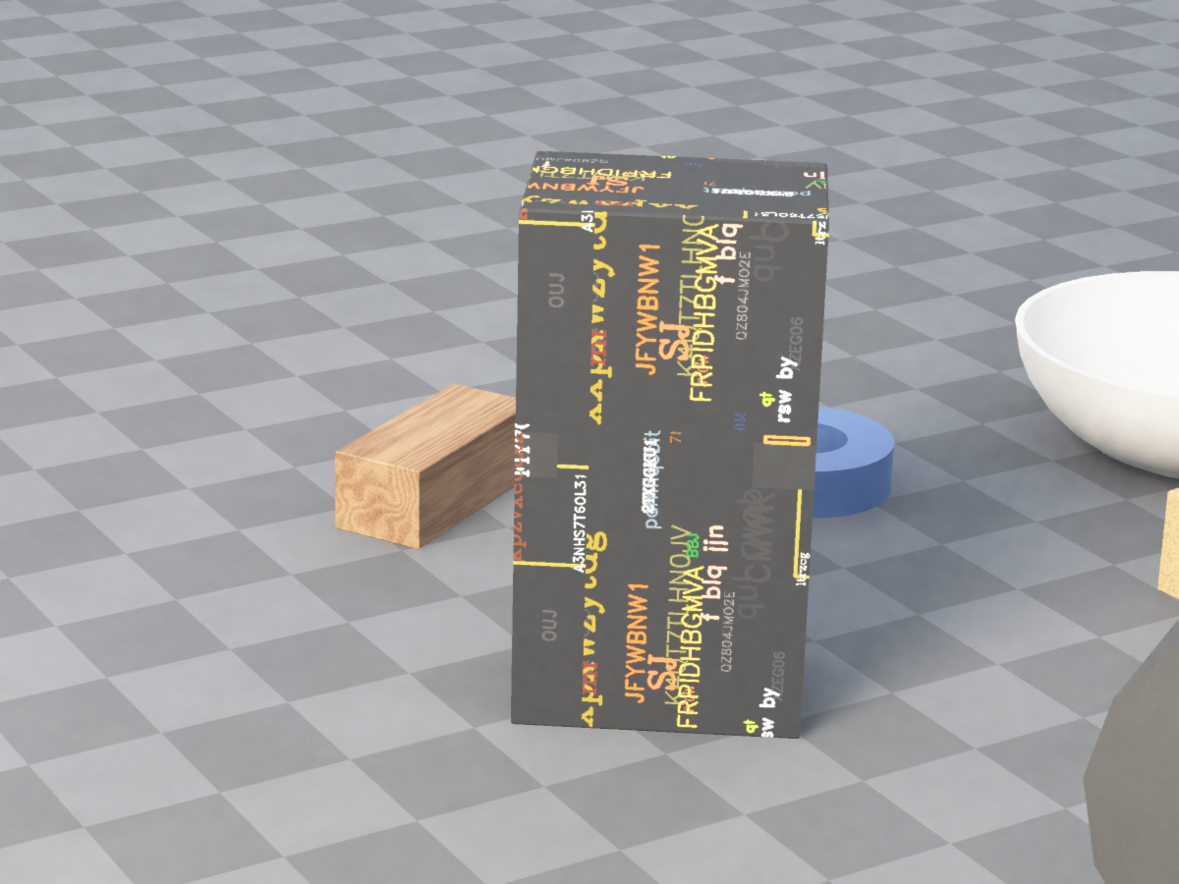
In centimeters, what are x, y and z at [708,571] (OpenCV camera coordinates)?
(3.7, 4.0, 92.3)

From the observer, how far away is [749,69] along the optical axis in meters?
1.708

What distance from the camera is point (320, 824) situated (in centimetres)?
88.5

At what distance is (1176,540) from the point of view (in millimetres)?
1042

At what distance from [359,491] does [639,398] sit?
202mm

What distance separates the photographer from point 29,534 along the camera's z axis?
1.076 meters

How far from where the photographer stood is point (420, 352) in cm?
126.2

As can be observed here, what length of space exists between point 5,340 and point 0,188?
8.65 inches

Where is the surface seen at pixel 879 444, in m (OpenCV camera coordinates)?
(0.110, 0.001, 1.126)

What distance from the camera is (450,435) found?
1093mm

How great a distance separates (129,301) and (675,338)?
0.479 metres

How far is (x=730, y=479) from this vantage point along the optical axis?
91.1 cm

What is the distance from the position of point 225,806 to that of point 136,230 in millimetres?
564

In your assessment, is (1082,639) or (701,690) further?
(1082,639)

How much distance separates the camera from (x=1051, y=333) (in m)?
1.204

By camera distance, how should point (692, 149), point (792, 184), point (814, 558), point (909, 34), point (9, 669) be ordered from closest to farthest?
point (792, 184) → point (9, 669) → point (814, 558) → point (692, 149) → point (909, 34)

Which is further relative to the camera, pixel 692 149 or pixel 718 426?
pixel 692 149
